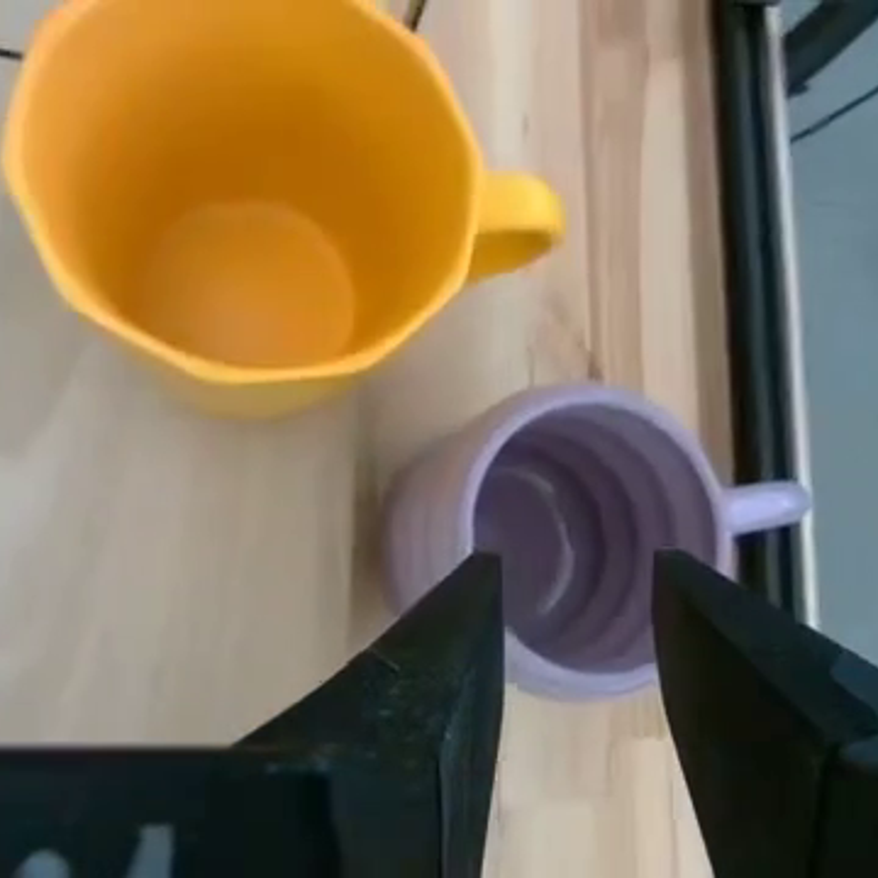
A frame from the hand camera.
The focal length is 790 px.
> In the picture, is the lavender mug near <579, 549> further left or further right than the orange mug near <237, 206>?
Right.
> Which way in the image, up or down, should the robot move the orange mug near <237, 206> to put it at the lavender mug near <579, 549>?
Down.
